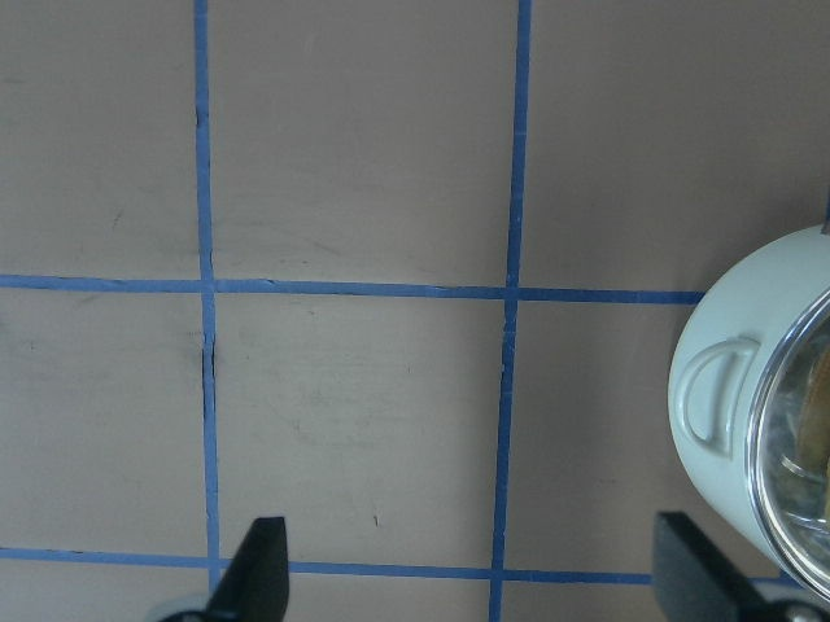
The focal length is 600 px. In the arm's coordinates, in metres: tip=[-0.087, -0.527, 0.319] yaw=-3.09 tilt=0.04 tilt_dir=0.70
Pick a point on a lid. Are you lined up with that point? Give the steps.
Lid: at (787, 456)
Where the gripper would land: (448, 332)
Error right in the picture ~ 0.207 m
Error up in the picture ~ -0.062 m
Picture right, in the arm's axes = (cos(yaw), sin(yaw)) = (cos(-3.09), sin(-3.09)) = (-0.999, -0.052)
Picture up, in the arm's axes = (-sin(yaw), cos(yaw)) = (0.052, -0.999)
Move = error right * picture right + error up * picture up = 0.207 * (-0.999, -0.052) + (-0.062) * (0.052, -0.999) = (-0.210, 0.051) m
Goal = tip + move = (-0.087, -0.527) + (-0.210, 0.051) = (-0.297, -0.476) m
Length of the move = sqrt((-0.210)**2 + 0.051**2) = 0.216 m
Lined up (within 0.02 m)? 0.216 >= 0.02, so no
